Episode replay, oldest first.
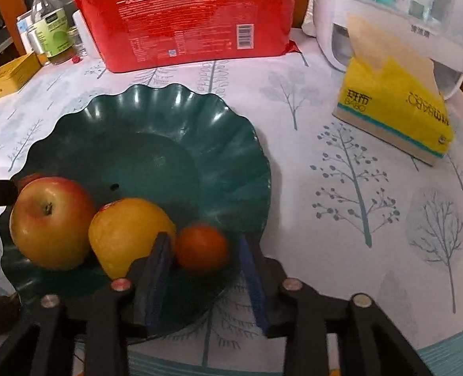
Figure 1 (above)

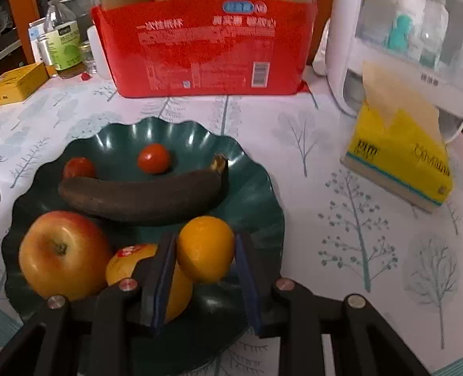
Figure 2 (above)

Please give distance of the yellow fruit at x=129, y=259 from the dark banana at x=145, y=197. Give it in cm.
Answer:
5.8cm
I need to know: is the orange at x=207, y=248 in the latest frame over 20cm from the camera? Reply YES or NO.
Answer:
NO
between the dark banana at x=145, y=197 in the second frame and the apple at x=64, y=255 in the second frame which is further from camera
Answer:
The dark banana
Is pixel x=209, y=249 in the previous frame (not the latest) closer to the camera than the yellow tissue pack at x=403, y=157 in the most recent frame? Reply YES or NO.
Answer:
YES
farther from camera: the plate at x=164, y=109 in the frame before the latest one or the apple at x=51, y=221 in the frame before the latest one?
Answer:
The plate
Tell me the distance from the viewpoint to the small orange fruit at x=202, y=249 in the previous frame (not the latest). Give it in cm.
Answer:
10.8cm
